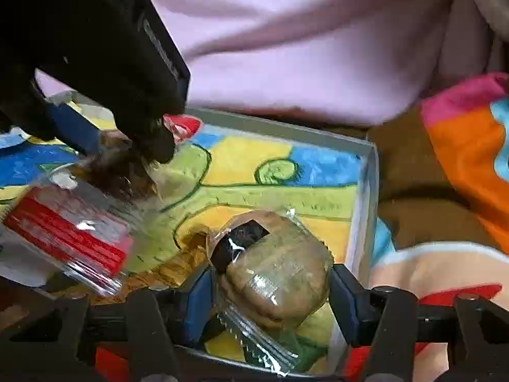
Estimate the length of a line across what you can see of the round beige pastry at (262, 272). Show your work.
True span: about 3.8 cm
Opposite edges: (235, 303), (304, 228)
Span in pixels = sqrt((304 - 235)^2 + (303 - 228)^2) = 102 px
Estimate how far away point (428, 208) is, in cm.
24.4
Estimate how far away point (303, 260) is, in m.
0.136
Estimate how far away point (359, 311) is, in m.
0.100
